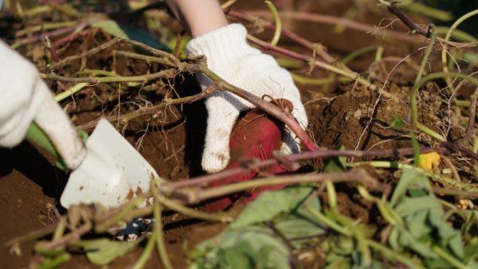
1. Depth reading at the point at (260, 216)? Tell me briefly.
83.6 cm or so.
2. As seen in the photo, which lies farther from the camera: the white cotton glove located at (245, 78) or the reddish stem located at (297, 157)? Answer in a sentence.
I'd go with the white cotton glove.
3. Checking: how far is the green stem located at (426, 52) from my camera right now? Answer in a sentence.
I'd estimate 96.4 cm.
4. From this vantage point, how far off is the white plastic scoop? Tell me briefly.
Depth: 92.9 cm.
